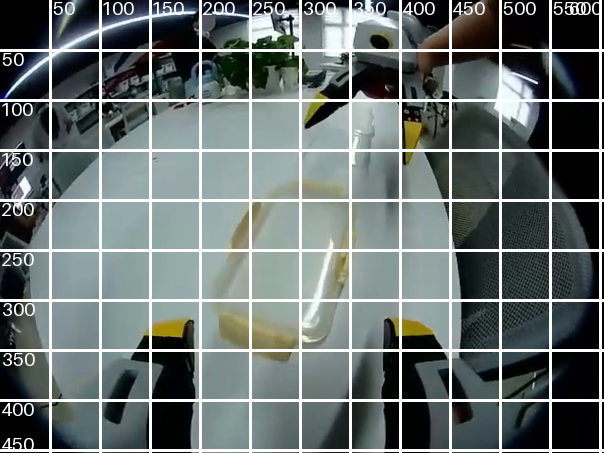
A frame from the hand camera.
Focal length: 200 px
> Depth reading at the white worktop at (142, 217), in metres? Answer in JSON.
{"estimate_m": 0.236}
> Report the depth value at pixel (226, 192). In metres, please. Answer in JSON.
{"estimate_m": 0.259}
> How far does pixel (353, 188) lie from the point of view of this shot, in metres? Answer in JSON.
{"estimate_m": 0.256}
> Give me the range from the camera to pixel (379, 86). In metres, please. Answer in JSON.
{"estimate_m": 0.208}
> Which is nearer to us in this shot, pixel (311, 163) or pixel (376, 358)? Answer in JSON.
{"estimate": "pixel (376, 358)"}
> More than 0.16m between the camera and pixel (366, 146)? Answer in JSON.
{"estimate": true}
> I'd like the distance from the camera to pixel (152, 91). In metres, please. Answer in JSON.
{"estimate_m": 2.393}
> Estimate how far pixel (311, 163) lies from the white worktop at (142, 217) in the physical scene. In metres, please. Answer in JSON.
{"estimate_m": 0.277}
